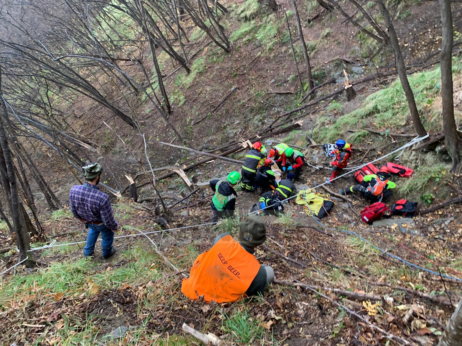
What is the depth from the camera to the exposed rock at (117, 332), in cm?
270.3
